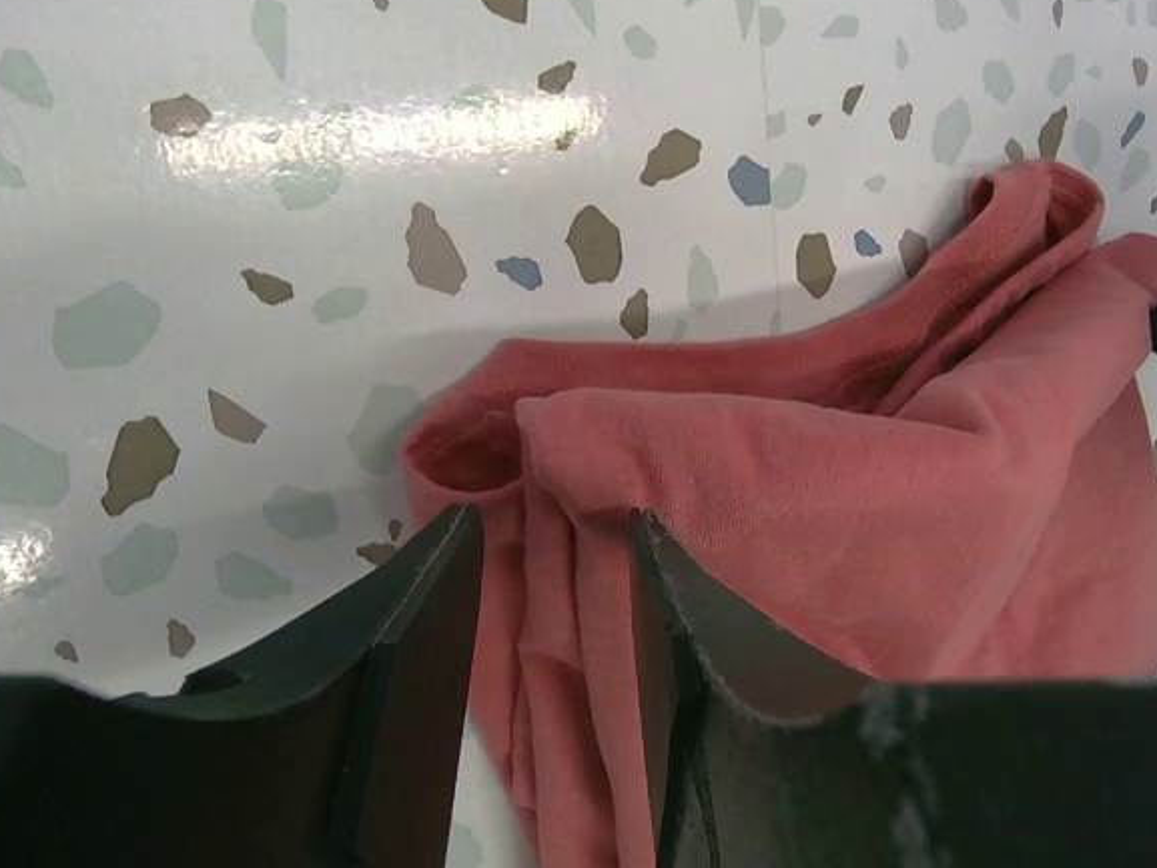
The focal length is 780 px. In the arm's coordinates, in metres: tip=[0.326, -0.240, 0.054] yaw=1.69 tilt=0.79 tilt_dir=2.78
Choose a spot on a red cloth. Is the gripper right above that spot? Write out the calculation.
Red cloth: pixel (919, 478)
Spot straight below the gripper: (519, 497)
Offset right in the image ≈ 0.075 m
Offset up in the image ≈ 0.005 m
Image right, in the arm's axes = (cos(yaw), sin(yaw)) = (cos(1.69), sin(1.69)) = (-0.119, 0.993)
Image up, in the arm's axes = (-sin(yaw), cos(yaw)) = (-0.993, -0.119)
Move = offset right · image right + offset up · image up = 0.075 · (-0.119, 0.993) + 0.005 · (-0.993, -0.119) = (-0.014, 0.074) m
Goal = tip + move = (0.326, -0.240) + (-0.014, 0.074) = (0.312, -0.166) m
Length of the move = √((-0.014)² + 0.074²) = 0.075 m
Lined up (within 0.02 m)? 0.075 ≥ 0.02, so no
